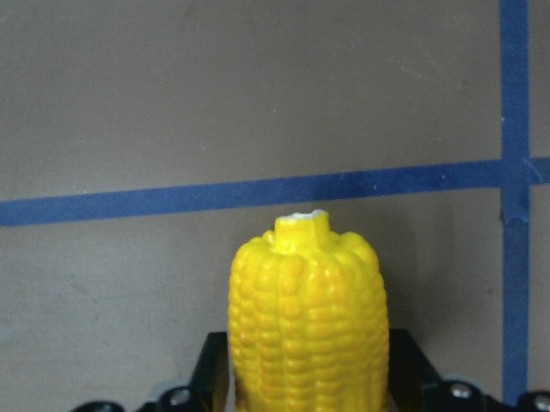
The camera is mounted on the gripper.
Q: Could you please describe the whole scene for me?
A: A yellow toy ear of corn is held between the dark jaws of a gripper at the bottom of the view. Behind it is a plain grey-brown surface marked with strips of blue tape, which cross near the right side.
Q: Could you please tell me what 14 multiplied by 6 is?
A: 14 multiplied by 6 is 84.
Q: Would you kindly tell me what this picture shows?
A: It shows a gripper holding a yellow toy corn cob over a grey-brown surface marked with blue tape.
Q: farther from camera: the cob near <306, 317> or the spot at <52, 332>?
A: The spot at <52, 332>
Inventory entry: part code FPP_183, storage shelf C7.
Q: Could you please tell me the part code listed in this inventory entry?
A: The part code is FPP_183.
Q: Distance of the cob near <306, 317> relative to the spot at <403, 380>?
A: 0.037 m
